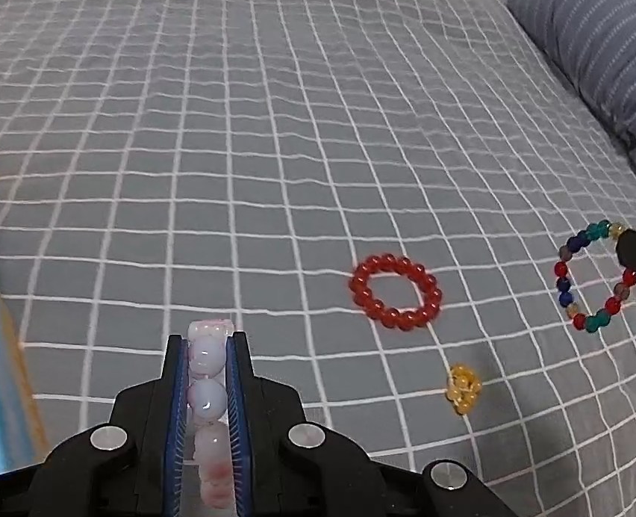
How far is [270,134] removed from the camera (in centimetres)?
47.0

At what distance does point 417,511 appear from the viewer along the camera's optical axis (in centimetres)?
6.8

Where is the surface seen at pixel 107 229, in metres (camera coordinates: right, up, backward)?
(-0.164, 0.022, -0.333)

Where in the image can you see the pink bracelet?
[209, 395]

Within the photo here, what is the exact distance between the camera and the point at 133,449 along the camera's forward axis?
0.230ft

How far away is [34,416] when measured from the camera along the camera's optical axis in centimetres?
21.3

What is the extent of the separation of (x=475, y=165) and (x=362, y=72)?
0.22 m

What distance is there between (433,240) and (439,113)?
0.26m

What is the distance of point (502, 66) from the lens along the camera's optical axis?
79.0 centimetres

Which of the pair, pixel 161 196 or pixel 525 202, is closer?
pixel 161 196

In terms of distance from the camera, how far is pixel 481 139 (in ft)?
1.91

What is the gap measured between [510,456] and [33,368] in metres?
0.33

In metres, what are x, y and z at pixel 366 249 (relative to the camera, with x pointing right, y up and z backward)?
(0.041, 0.008, -0.387)

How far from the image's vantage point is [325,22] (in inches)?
28.22

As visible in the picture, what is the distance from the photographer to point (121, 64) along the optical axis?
0.52m

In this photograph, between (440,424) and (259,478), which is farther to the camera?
(440,424)

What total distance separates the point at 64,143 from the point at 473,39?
0.80m

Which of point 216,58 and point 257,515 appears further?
point 216,58
